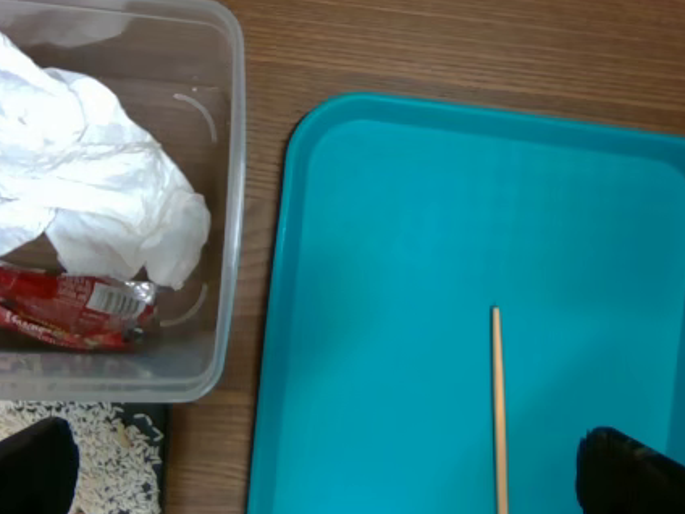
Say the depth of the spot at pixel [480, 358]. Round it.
0.35 meters

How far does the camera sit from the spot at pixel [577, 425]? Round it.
0.36 meters

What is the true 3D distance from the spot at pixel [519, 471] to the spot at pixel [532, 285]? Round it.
0.13 meters

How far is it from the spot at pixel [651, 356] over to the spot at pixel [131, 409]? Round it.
0.35 meters

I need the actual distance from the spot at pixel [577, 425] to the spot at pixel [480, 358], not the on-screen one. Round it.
0.09 meters

